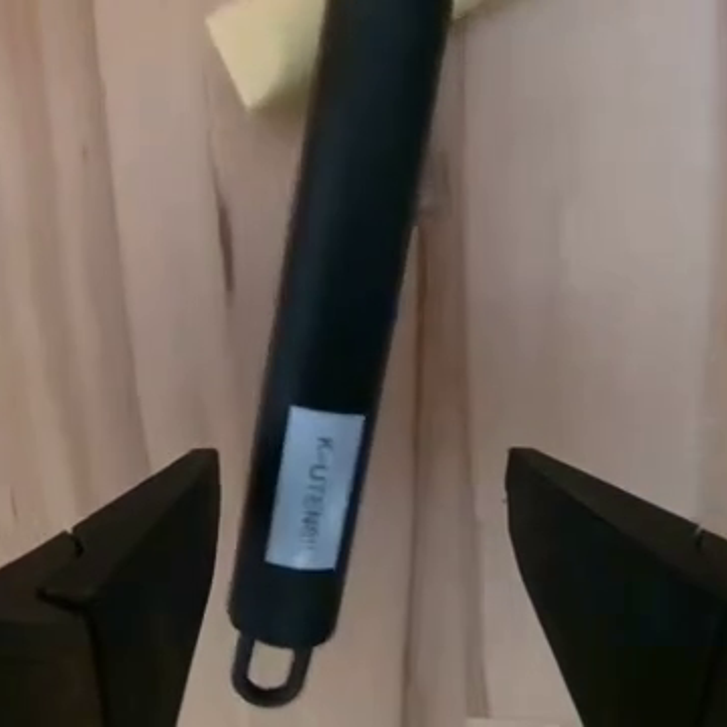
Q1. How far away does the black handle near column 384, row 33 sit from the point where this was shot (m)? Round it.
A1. Roughly 0.10 meters.

